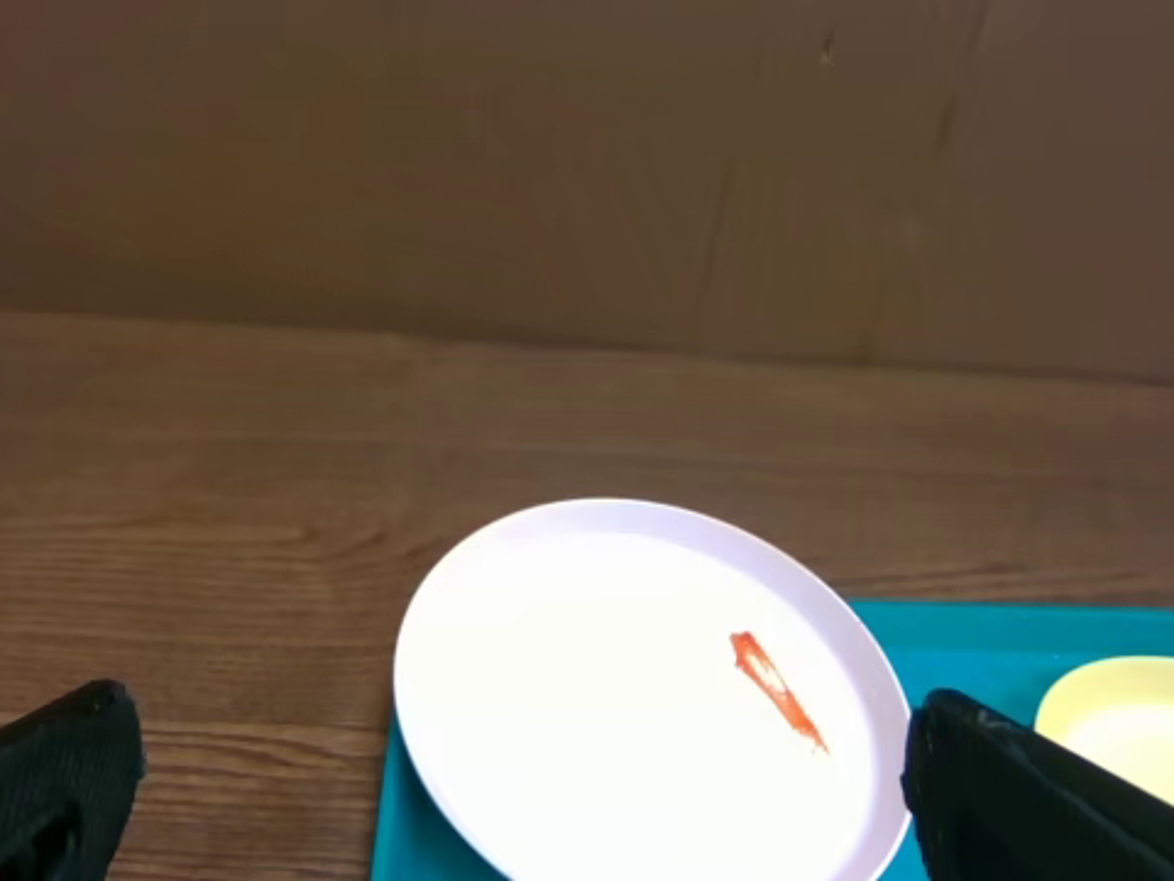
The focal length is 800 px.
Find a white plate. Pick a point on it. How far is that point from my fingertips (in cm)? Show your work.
Where the fingertips would meet: at (516, 724), depth ~ 9.5 cm
White plate: at (615, 762), depth ~ 28.1 cm
Forward = object depth - fingertip depth = 28.1 - 9.5 = 18.6 cm
Right of the fingertips ~ 3.3 cm
Down from the fingertips ~ 7.9 cm
Total distance = sqrt(forward**2 + right**2 + down**2) = sqrt(18.6**2 + 3.3**2 + 7.9**2) = 20.5 cm
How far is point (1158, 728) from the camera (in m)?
0.316
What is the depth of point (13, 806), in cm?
7.3
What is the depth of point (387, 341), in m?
0.595
